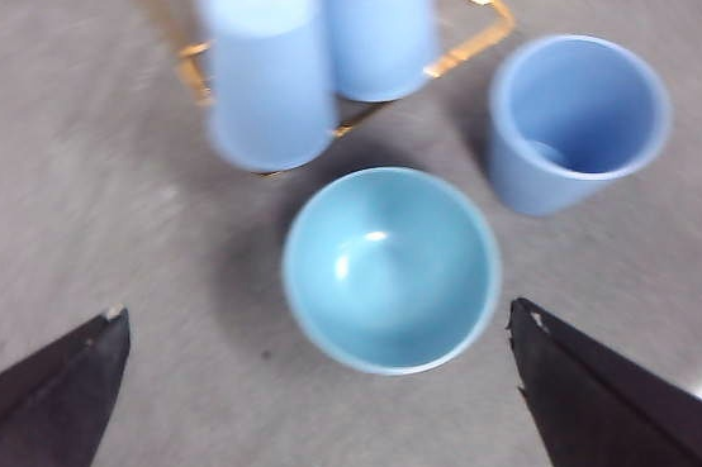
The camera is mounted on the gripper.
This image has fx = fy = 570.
If a marble started at the blue cup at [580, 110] and rolled straight toward the right edge of the photo, would it cross the photo's centre line? -> no
Hit the blue cup from its left side, as seen in the image: would it move toward the picture's middle? -> no
